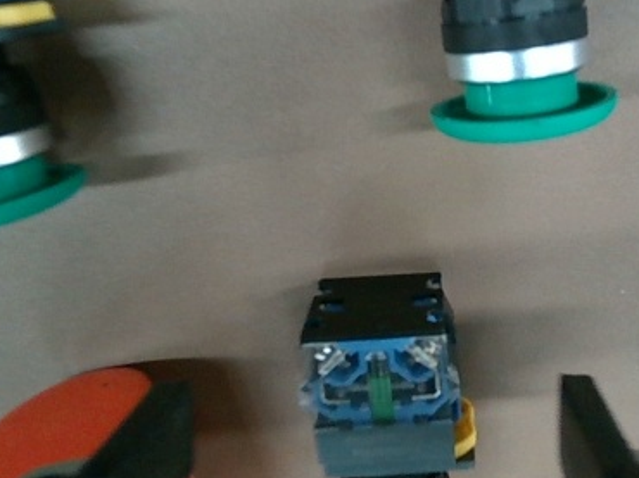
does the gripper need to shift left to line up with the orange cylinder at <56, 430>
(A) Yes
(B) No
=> A
